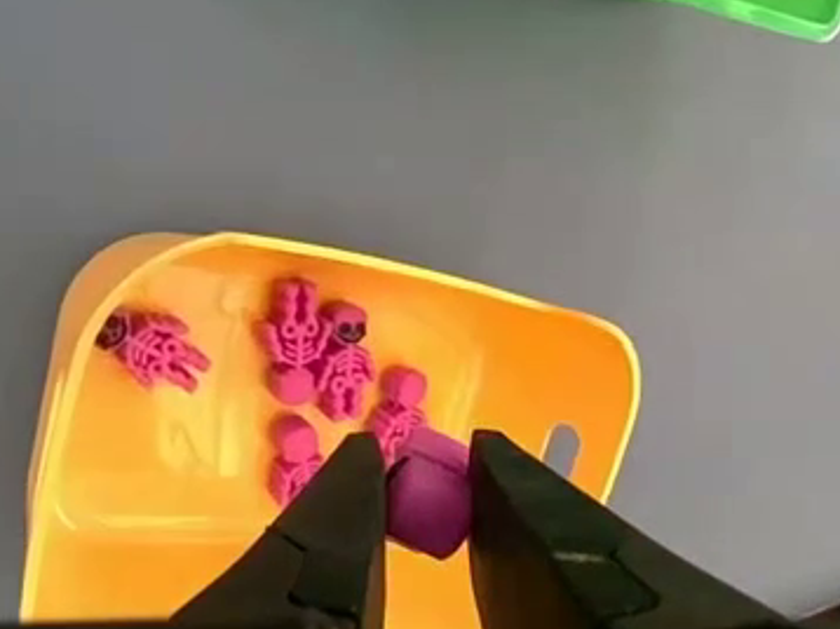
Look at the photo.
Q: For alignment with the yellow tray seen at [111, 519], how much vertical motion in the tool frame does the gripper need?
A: 5.8 cm down
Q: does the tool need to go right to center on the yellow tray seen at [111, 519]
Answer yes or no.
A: no
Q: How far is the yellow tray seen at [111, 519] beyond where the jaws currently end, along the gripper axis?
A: 7.9 cm
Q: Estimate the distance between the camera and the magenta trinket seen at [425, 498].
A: 9.6 cm
